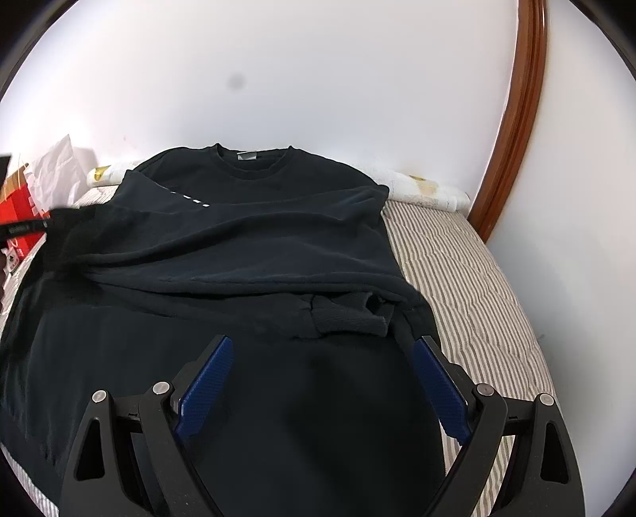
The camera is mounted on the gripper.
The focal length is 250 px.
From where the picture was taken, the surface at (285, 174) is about 15.6 inches away.
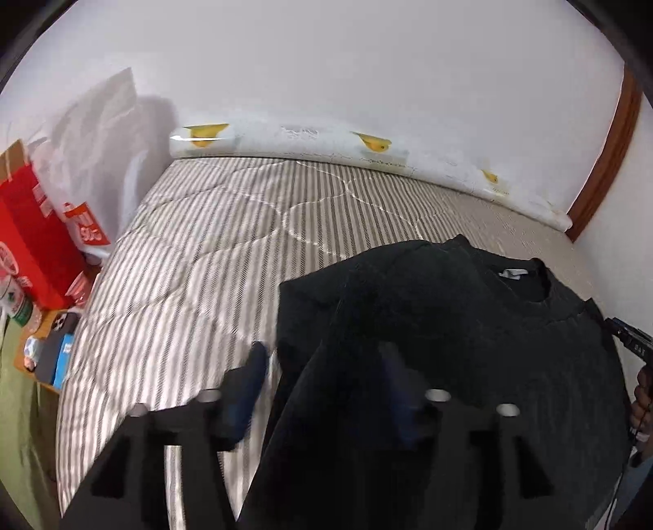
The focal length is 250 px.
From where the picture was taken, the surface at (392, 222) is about 10.6 inches away.
